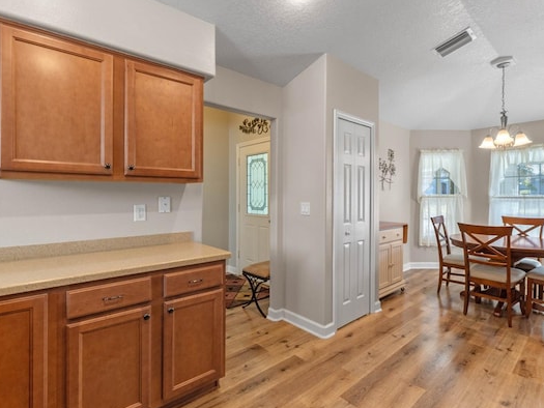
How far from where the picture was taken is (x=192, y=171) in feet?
7.01

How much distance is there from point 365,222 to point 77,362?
103 inches

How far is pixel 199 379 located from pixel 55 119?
1.72 meters

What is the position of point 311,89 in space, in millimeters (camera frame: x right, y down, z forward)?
(387, -1103, 2807)

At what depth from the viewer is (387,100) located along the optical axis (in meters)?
3.90

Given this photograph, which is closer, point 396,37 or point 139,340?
point 139,340

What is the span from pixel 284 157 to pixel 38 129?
79.4 inches

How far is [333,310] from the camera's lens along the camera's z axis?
2.77 meters

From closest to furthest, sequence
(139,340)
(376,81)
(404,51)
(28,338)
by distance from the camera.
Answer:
(28,338)
(139,340)
(404,51)
(376,81)

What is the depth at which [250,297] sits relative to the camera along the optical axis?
3804mm

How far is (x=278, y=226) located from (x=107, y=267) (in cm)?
183

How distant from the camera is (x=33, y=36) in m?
1.63

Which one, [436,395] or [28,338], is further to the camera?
[436,395]

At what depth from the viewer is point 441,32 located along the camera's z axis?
2.47 metres

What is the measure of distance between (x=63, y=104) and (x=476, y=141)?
5.62 meters

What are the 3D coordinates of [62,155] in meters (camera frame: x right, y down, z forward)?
(-1.14, -0.27, 1.71)

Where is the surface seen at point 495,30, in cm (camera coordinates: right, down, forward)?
(198, -154, 245)

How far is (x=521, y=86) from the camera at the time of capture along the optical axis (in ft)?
11.3

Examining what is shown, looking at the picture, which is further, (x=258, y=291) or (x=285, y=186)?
(x=258, y=291)

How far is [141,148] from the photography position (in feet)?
6.36

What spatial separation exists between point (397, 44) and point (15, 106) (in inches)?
112

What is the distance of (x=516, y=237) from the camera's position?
11.1ft

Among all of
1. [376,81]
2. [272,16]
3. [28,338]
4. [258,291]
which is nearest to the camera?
[28,338]
